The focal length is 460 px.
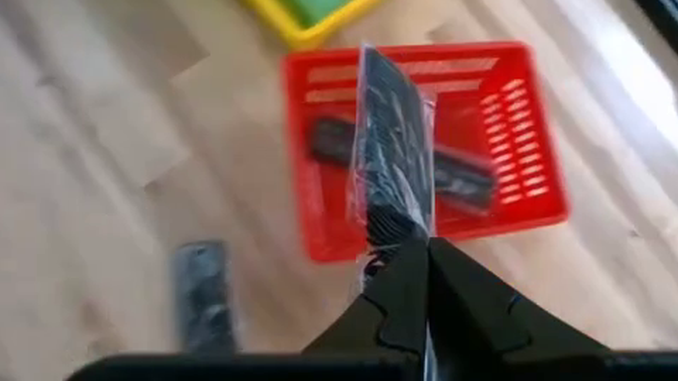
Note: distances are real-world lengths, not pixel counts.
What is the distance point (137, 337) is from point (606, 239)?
1.041 feet

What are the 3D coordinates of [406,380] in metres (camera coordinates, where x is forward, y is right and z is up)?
(0.035, 0.005, -0.014)

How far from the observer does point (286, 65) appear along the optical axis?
0.815 feet

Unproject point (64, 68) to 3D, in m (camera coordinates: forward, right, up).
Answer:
(0.290, -0.164, 0.074)

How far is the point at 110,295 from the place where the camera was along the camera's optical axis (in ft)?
0.890

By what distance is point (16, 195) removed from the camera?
27.4cm

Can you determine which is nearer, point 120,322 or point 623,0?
point 120,322

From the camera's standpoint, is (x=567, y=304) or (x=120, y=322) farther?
(x=567, y=304)

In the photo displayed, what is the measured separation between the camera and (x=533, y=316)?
0.213 feet

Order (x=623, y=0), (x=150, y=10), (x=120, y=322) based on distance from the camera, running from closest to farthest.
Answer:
(x=120, y=322)
(x=150, y=10)
(x=623, y=0)

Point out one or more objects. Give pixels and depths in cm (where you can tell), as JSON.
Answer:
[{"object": "wrapped black comb", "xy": [393, 148]}, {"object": "red basket", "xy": [459, 122], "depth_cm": 31.0}]

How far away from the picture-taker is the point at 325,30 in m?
0.265

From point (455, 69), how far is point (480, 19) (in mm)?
85

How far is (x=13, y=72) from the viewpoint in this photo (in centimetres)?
28.6

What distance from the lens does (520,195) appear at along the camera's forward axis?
286 millimetres

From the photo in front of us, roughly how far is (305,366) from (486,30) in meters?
0.350

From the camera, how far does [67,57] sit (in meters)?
0.292

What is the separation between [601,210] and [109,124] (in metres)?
0.339
